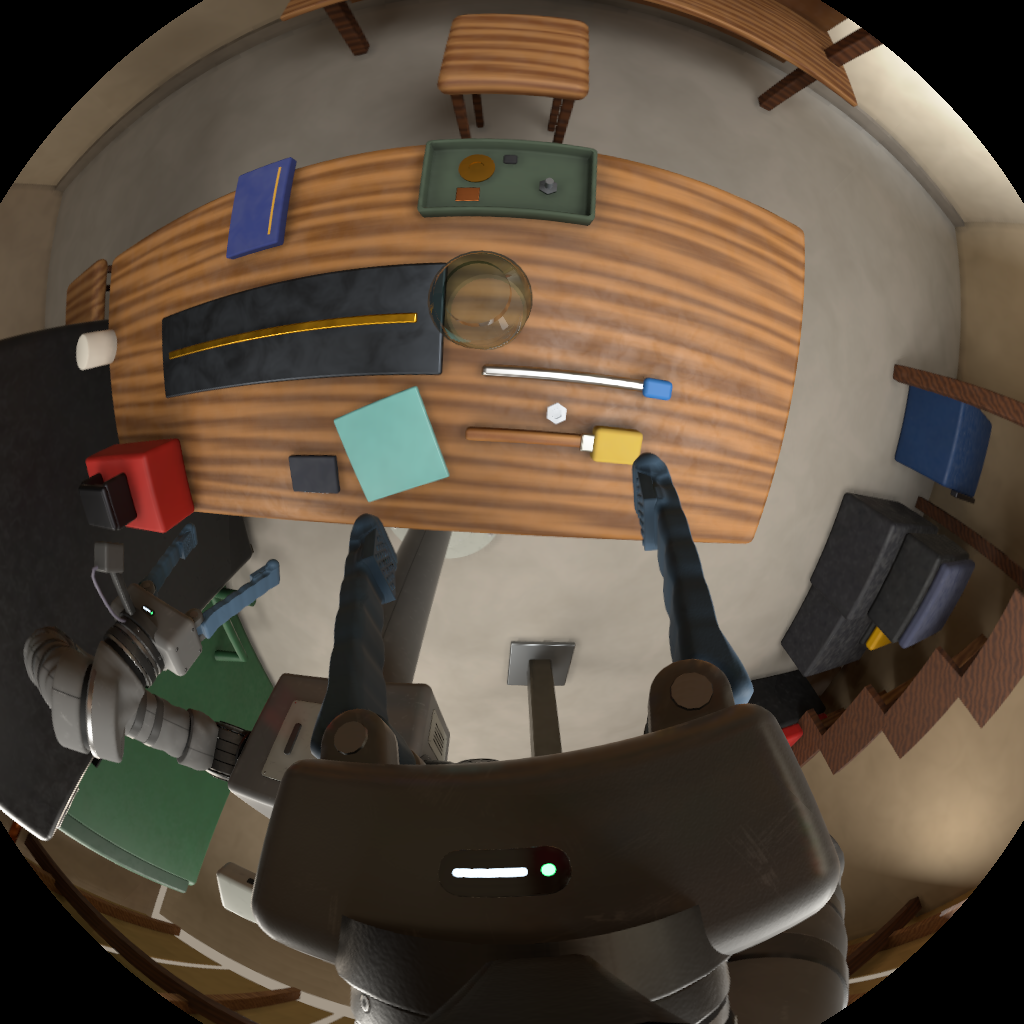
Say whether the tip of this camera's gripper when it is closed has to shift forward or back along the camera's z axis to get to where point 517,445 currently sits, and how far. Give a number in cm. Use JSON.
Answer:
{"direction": "forward", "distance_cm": 39.7}

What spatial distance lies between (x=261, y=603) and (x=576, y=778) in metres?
2.402

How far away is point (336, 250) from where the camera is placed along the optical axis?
1.390 feet

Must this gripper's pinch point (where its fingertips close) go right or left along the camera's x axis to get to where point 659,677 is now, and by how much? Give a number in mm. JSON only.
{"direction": "right", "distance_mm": 33}

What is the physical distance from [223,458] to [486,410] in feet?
1.813

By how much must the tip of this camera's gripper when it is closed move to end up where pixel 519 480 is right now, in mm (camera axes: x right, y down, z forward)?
(15, -52, 423)

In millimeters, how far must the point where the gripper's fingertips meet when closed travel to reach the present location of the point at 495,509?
446

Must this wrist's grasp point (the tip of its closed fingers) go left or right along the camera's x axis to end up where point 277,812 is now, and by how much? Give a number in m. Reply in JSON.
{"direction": "left", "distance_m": 0.042}

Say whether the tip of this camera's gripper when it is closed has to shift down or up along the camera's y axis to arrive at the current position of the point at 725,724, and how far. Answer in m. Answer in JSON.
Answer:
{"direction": "down", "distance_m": 0.036}

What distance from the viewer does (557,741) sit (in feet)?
4.672

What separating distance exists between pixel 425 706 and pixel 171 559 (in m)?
0.420

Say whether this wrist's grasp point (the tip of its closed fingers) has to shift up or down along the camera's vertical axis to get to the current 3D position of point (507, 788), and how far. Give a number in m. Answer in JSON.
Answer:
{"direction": "down", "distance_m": 0.044}

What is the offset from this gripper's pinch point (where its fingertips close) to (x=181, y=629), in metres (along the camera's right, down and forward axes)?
(-0.287, 0.103, 0.032)

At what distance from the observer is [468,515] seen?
0.627 meters

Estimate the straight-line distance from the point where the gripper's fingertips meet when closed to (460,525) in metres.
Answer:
0.467

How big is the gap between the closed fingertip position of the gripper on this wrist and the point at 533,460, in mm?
419

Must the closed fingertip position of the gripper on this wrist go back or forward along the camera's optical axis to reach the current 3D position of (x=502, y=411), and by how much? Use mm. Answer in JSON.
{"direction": "forward", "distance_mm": 374}

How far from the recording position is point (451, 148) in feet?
1.142

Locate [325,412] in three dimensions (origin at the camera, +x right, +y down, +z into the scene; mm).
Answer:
(-317, -169, 541)

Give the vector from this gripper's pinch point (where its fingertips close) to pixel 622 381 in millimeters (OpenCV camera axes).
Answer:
(172, -200, 336)
